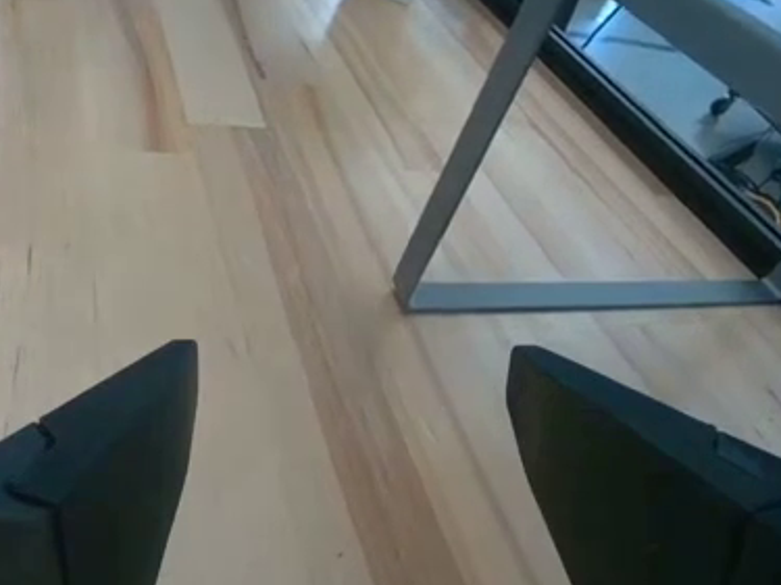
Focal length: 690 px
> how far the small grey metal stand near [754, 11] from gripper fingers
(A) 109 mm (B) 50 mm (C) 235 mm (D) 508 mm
A
